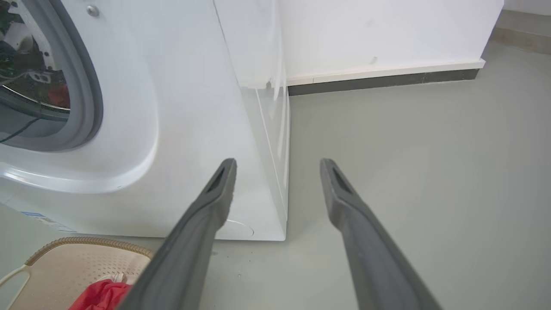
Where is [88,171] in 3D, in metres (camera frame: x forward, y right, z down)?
(0.328, -0.297, 0.030)

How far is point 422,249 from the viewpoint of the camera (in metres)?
0.41

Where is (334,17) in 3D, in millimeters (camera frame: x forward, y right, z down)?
(654, 188, -424)

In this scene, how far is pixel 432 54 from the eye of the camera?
692mm

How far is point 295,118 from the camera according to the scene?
30.33 inches

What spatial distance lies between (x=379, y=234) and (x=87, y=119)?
31.4 cm

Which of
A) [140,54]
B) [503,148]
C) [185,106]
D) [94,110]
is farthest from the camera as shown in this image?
[503,148]

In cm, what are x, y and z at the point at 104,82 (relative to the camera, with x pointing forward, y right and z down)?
(20.8, -17.2, -7.1)

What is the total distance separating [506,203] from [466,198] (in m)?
0.08

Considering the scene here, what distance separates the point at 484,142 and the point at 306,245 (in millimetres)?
568

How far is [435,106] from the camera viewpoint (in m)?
0.68

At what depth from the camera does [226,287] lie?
426mm

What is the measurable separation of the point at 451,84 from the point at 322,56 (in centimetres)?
48.0

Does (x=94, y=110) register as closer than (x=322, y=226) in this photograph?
Yes

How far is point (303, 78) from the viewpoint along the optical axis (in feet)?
2.68

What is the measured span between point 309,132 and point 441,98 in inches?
18.48

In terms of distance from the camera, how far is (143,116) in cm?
23.6

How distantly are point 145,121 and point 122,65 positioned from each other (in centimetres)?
6.7

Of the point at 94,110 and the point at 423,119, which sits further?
the point at 423,119

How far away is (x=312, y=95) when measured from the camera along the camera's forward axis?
84.7 centimetres

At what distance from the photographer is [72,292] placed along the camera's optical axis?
1.370ft

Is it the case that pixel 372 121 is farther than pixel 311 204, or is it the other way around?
pixel 372 121

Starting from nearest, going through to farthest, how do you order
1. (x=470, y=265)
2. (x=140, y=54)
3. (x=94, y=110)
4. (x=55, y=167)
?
(x=140, y=54), (x=94, y=110), (x=55, y=167), (x=470, y=265)
